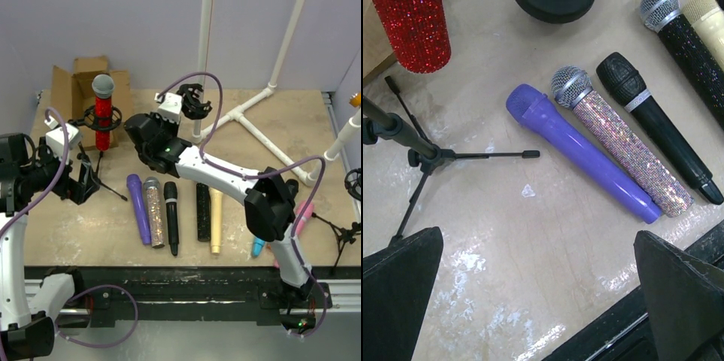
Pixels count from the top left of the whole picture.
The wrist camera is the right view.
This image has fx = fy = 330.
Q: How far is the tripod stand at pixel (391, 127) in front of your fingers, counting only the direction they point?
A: Roughly 0.119 meters.
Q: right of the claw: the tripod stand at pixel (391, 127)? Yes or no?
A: No.
